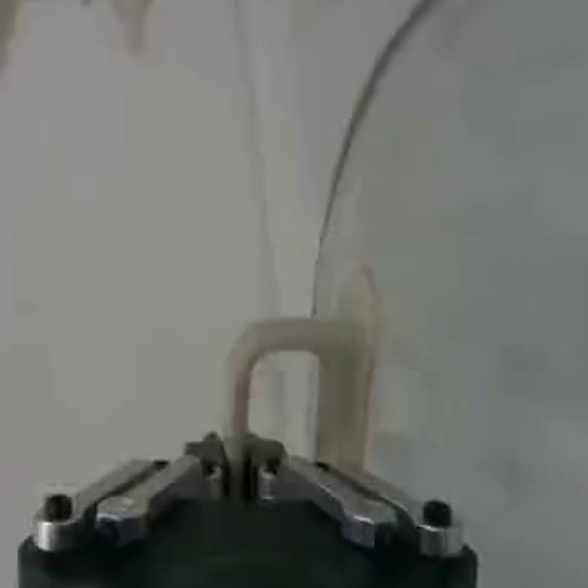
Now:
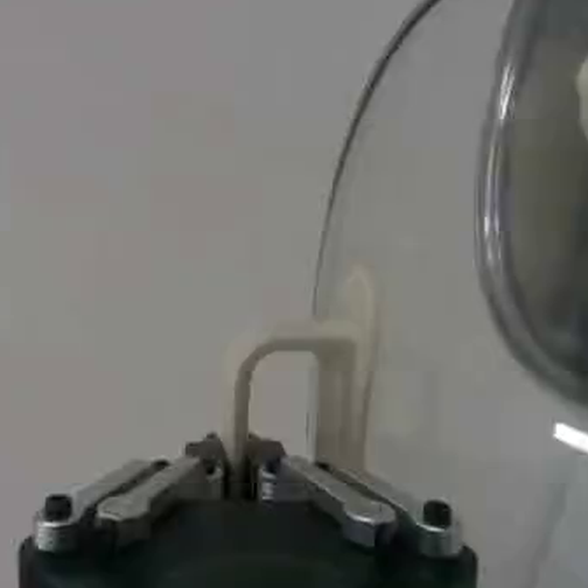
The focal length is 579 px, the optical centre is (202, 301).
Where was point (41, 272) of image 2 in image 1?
out of view
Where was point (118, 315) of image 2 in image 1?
out of view
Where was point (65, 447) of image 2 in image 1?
out of view
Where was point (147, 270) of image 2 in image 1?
out of view
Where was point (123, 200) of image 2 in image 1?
out of view
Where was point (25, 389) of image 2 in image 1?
out of view
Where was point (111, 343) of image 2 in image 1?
out of view
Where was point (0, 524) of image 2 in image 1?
out of view
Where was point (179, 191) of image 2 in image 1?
out of view
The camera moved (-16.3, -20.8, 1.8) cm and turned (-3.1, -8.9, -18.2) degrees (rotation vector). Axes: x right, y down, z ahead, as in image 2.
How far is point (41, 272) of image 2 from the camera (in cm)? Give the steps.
Same point in image 1: out of view, so can't triangulate
Depth by eye ≈ 55.7 cm
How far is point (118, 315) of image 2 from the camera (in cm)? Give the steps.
Same point in image 1: out of view, so can't triangulate
Depth by eye ≈ 55.8 cm
